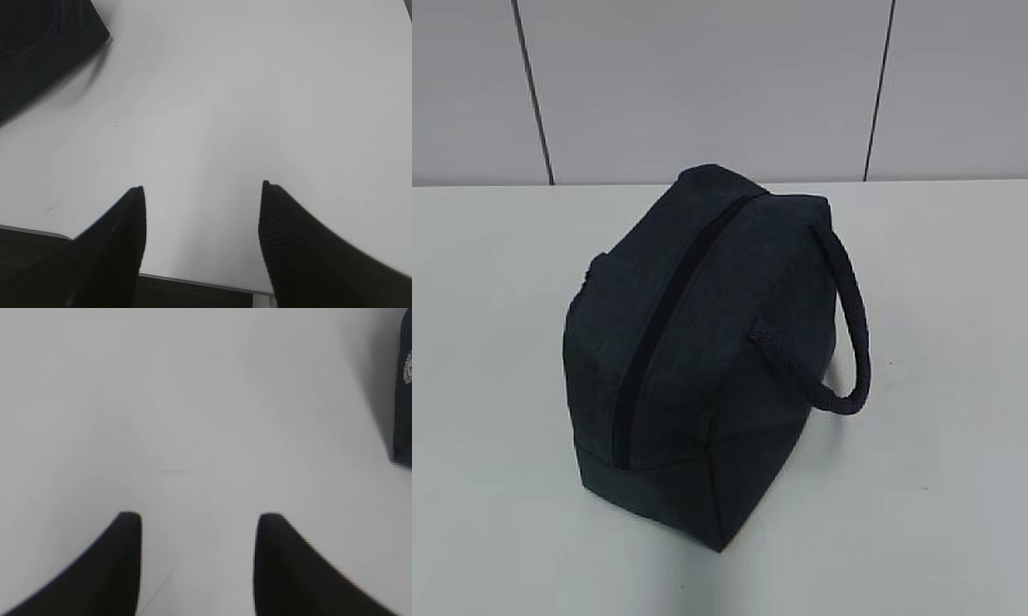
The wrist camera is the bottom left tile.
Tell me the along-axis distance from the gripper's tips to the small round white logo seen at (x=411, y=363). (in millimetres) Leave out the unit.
312
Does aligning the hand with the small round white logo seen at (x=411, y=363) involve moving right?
Yes.
